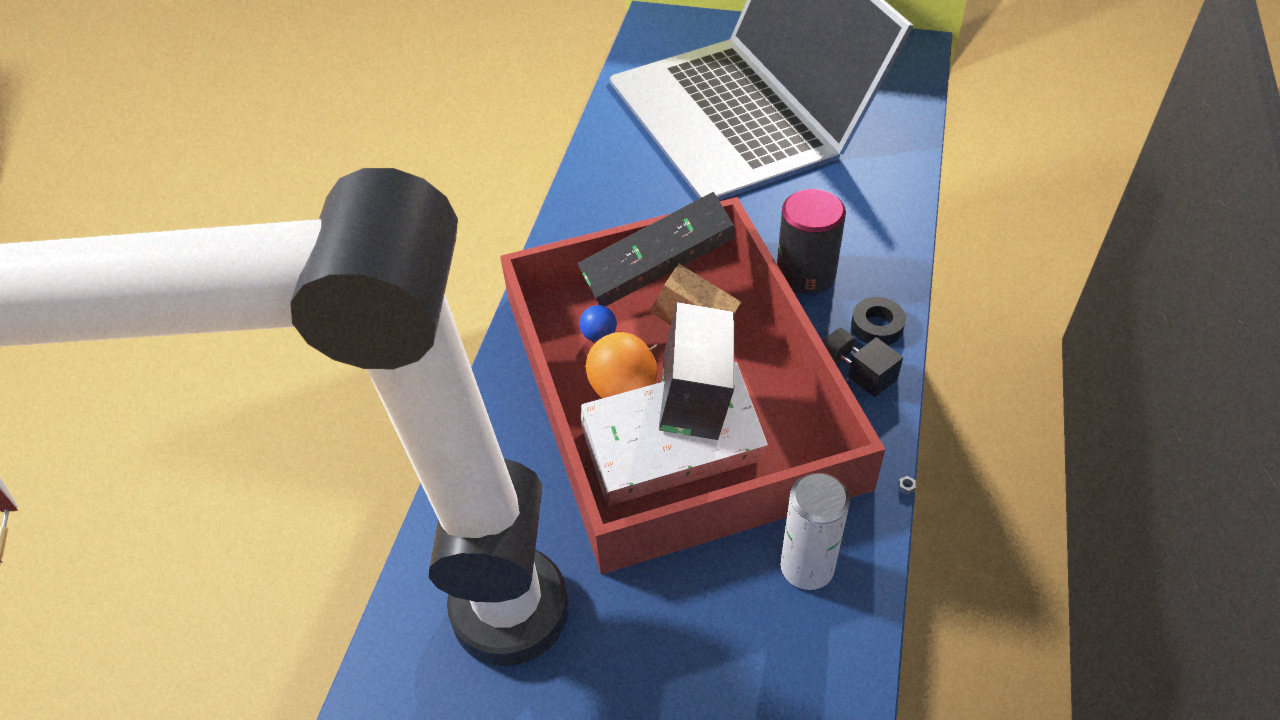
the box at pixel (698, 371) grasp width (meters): 0.070
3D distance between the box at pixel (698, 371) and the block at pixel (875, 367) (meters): 0.239
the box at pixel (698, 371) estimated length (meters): 0.137
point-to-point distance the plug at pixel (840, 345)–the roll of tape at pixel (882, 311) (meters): 0.089
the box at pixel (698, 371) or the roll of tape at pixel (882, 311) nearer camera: box
